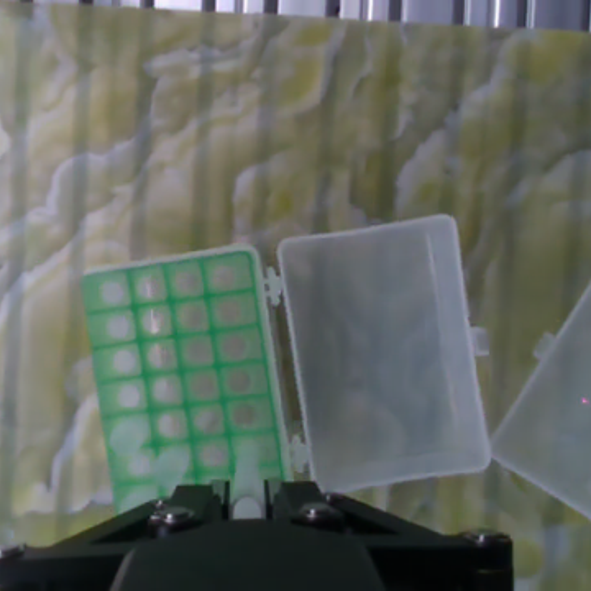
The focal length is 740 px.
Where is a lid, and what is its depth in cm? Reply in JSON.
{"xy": [373, 278], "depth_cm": 48.1}
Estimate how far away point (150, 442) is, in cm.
35.6
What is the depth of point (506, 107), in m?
0.472
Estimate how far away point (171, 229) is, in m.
0.486
